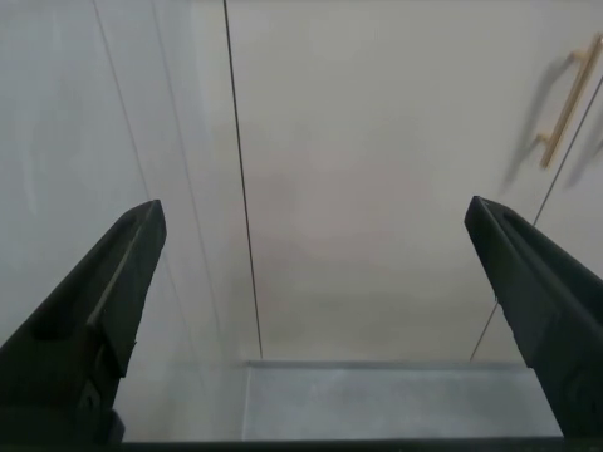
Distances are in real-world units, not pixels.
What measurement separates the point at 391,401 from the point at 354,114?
646mm

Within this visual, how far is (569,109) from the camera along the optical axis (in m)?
0.428

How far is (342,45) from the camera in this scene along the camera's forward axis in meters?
0.390

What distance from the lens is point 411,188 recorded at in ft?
1.616

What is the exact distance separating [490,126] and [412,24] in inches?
5.51

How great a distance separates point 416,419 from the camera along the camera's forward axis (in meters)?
0.821

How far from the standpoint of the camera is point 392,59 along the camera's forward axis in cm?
39.8

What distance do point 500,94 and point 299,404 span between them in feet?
2.221

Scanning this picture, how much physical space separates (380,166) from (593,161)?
239mm

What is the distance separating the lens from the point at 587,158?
0.467 meters

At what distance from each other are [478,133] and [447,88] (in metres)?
0.066

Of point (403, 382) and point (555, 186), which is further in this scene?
point (403, 382)

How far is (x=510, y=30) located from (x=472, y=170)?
148mm

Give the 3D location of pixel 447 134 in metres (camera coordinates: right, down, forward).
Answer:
(0.157, -0.098, 0.447)

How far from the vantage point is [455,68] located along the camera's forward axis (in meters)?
0.404

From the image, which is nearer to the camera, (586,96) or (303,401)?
(586,96)

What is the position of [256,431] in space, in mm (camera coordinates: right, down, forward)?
(-88, 402, 790)

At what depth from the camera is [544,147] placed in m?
0.459

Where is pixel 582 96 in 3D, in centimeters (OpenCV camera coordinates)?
(28.4, -13.2, 42.2)

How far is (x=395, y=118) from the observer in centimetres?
43.6
